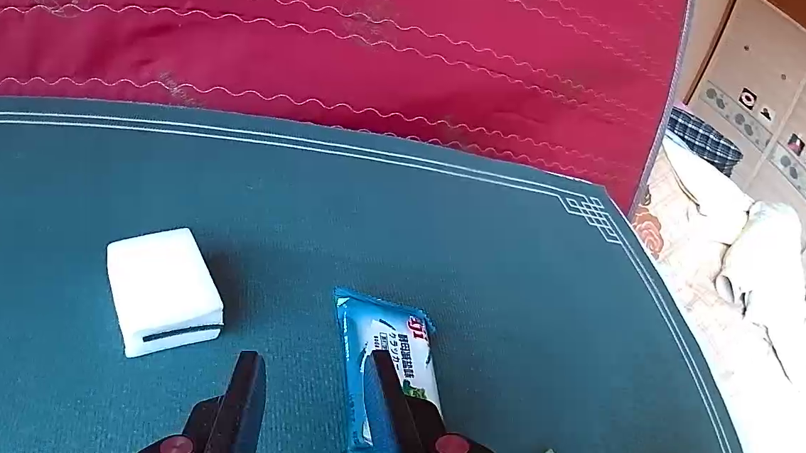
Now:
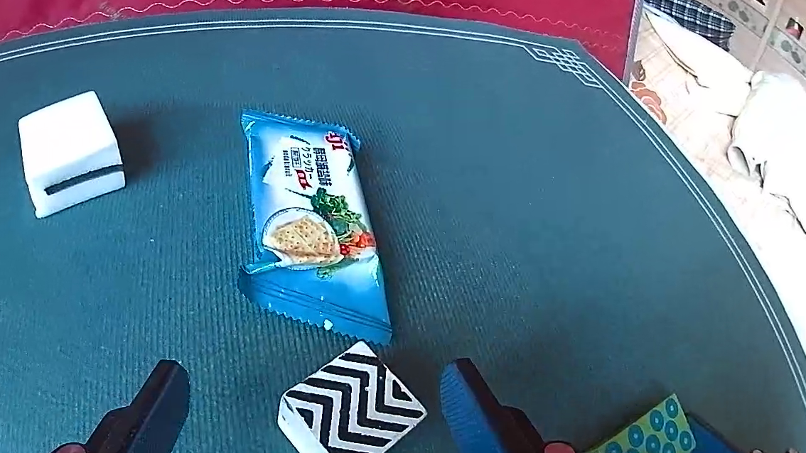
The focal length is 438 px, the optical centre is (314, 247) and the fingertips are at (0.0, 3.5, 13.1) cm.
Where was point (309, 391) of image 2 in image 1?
out of view
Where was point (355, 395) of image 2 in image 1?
out of view
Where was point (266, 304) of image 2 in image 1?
out of view
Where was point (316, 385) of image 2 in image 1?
out of view
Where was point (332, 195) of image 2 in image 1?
[415, 388]
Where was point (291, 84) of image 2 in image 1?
[362, 234]
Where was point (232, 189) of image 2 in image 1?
[321, 355]
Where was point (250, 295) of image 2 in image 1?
out of view
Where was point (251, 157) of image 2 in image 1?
[347, 338]
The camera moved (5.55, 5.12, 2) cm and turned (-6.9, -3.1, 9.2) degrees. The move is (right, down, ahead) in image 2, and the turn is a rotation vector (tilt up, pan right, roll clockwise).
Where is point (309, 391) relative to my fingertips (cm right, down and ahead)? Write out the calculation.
Same point in image 1: out of view, so can't triangulate
Depth by eye ≈ 11.6 cm
Right of the camera ≈ -0.1 cm
Down from the camera ≈ 4.0 cm
Offset = (right, down, depth) - fingertips = (-0.1, 4.0, 11.6) - (0.0, 3.5, 13.1) = (-0.1, 0.5, -1.5) cm
Between the fingers? yes
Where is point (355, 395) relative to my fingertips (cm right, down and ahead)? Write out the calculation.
Same point in image 1: out of view, so can't triangulate
Depth by eye ≈ 11.8 cm
Right of the camera ≈ 1.1 cm
Down from the camera ≈ 4.2 cm
Offset = (right, down, depth) - fingertips = (1.1, 4.2, 11.8) - (0.0, 3.5, 13.1) = (1.1, 0.7, -1.3) cm
Between the fingers? yes
